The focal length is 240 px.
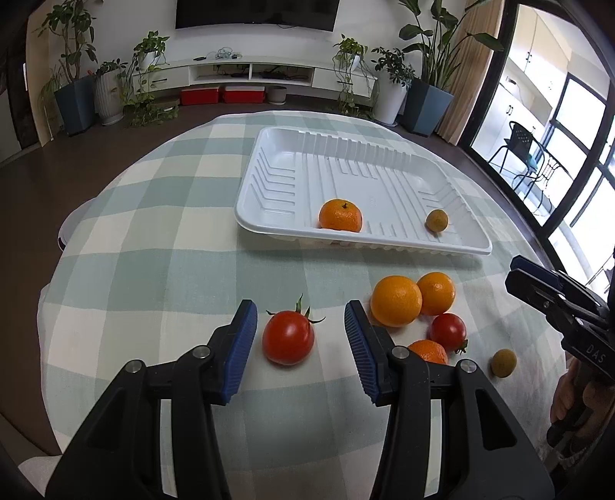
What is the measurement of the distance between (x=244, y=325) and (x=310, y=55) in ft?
7.587

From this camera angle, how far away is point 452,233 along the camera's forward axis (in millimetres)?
267

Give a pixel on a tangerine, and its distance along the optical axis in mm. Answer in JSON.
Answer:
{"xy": [339, 215], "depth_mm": 205}

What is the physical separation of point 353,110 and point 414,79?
0.749 meters

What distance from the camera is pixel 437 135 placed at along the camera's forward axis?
7.249 ft

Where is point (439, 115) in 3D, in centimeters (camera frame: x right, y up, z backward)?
(138.8, 131.4, -179.9)

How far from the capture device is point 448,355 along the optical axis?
0.161 m

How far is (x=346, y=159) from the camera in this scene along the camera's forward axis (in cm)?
33.3

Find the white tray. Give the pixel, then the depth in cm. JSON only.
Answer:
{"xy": [246, 215], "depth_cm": 18.3}

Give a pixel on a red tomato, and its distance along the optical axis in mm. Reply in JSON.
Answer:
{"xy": [289, 338], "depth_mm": 133}

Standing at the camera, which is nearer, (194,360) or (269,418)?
(194,360)

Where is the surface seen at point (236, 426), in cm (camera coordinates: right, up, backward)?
(-4.0, -11.1, -11.3)

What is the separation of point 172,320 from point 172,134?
1.602 metres

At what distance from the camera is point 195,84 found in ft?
5.113

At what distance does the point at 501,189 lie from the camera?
5.758 ft

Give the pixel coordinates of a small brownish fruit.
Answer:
(504,362)

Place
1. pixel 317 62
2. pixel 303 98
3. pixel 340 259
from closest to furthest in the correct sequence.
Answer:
pixel 340 259 < pixel 317 62 < pixel 303 98

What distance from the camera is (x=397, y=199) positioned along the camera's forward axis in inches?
11.42

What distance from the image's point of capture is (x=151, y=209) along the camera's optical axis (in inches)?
8.28

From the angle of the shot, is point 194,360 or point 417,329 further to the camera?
point 417,329

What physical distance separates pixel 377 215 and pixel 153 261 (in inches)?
9.29
